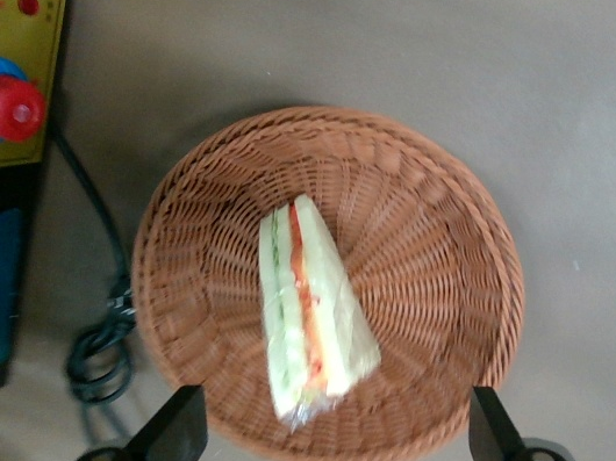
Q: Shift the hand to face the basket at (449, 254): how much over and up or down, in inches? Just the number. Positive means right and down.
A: +2.8, -0.6
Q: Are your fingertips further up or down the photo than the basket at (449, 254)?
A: down
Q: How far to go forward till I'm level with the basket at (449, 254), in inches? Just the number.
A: 7.8
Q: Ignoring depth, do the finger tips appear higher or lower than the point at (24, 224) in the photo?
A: lower
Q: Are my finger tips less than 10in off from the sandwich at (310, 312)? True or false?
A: true
